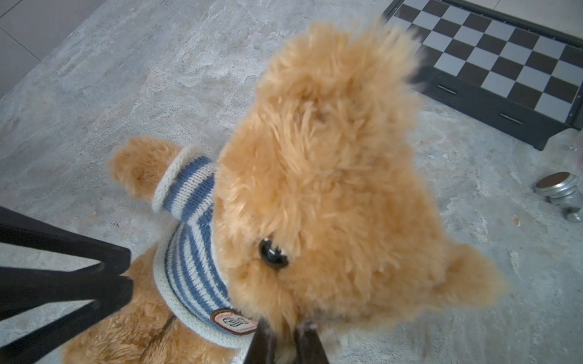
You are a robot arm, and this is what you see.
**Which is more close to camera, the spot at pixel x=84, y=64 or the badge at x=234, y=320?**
Going with the badge at x=234, y=320.

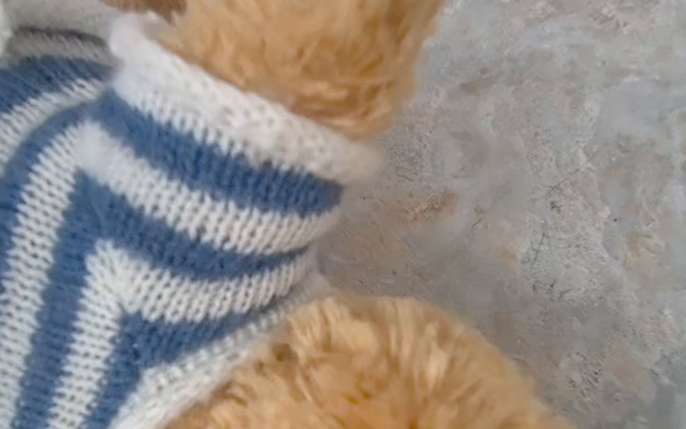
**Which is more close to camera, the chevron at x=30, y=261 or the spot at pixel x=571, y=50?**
Going with the chevron at x=30, y=261.

